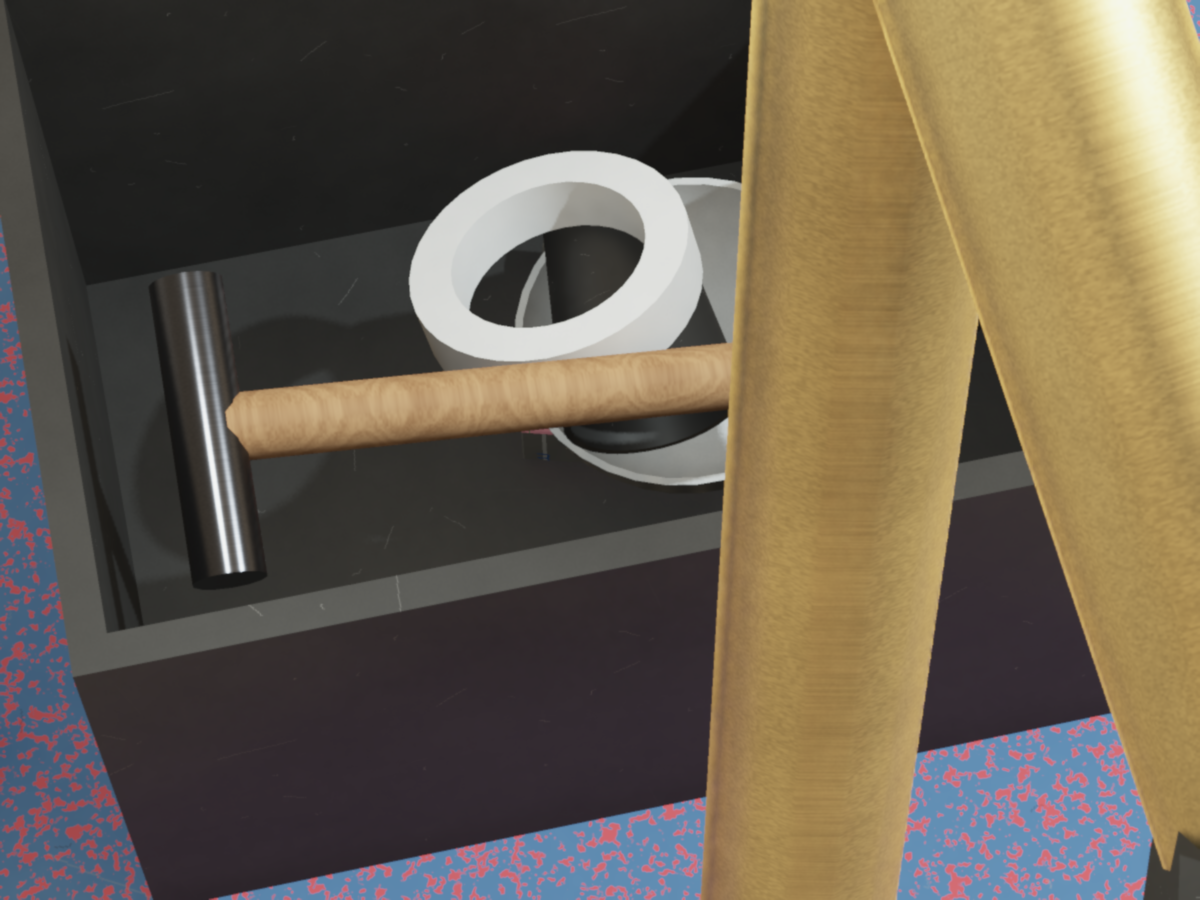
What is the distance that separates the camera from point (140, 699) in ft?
3.861

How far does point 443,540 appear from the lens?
1416 mm

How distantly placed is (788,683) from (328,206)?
57.0 cm

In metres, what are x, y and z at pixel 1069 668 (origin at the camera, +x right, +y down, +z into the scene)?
(0.181, 0.084, 1.329)

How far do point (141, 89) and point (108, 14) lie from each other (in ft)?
0.173

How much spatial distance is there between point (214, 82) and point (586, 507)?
23.2 cm

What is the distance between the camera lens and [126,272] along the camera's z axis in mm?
1474

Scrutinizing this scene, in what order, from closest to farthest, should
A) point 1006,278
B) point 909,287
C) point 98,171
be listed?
point 1006,278 < point 909,287 < point 98,171

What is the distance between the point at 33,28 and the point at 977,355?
0.419 m

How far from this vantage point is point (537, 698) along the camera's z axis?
1246mm

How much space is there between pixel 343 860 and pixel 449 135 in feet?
1.012

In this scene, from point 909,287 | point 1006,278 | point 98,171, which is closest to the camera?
point 1006,278

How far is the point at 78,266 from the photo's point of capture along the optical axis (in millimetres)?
1444

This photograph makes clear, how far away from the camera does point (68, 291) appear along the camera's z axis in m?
1.332

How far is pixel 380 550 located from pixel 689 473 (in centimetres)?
13.3

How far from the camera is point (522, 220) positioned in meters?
1.333

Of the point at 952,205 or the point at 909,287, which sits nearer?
the point at 952,205

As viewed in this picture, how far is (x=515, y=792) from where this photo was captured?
4.325 ft

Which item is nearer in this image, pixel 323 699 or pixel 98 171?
pixel 323 699

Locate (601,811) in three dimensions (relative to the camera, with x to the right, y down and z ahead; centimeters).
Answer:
(0.1, 14.2, 135.4)

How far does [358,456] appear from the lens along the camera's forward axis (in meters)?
1.435

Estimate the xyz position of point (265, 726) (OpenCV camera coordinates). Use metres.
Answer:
(-0.118, 0.098, 1.218)
